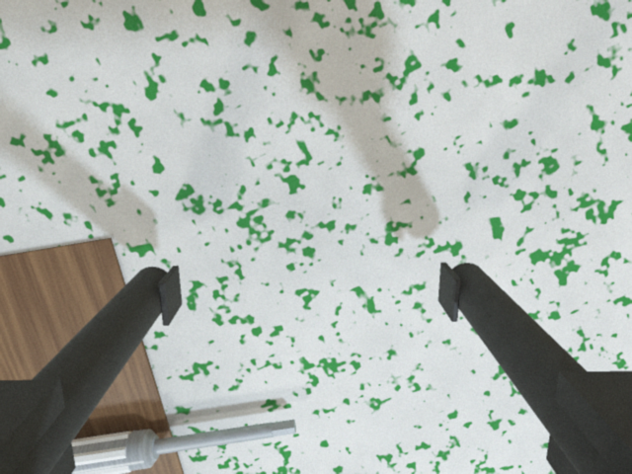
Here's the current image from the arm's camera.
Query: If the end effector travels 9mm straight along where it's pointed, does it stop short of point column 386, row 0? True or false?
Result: True
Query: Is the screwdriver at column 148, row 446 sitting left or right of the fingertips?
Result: To center on the screwdriver at column 148, row 446, the arm must translate left.
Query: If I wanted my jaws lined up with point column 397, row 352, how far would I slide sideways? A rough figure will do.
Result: The lateral shift required before the jaws line up with point column 397, row 352 is 38mm to the right.
